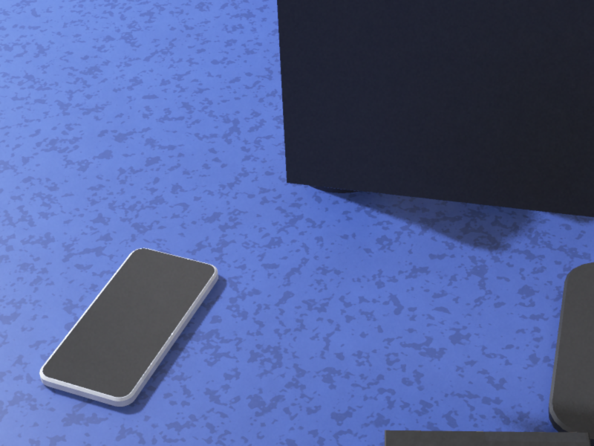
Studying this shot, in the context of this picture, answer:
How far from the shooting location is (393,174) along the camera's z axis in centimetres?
87.5

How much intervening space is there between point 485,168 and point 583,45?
106 millimetres

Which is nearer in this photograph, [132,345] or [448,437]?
[448,437]

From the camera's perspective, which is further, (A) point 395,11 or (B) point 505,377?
(B) point 505,377

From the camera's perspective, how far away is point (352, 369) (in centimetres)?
93.1

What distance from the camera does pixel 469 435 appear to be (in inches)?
30.84

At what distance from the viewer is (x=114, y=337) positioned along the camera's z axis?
952 mm

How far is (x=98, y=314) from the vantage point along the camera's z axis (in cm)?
97.0

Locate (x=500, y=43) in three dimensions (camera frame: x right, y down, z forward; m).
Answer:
(0.117, -0.103, 0.798)

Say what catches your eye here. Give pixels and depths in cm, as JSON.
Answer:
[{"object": "phone", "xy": [129, 327], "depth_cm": 95.9}]

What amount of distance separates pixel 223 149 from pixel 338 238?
14.8cm

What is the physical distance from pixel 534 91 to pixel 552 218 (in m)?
0.251

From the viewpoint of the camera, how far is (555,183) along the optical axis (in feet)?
2.791

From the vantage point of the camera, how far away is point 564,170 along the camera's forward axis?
0.843m

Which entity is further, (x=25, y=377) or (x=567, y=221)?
(x=567, y=221)

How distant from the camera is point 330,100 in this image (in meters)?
0.850

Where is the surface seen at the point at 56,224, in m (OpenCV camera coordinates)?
(-0.184, 0.001, 1.064)

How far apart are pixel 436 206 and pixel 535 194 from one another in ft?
0.684
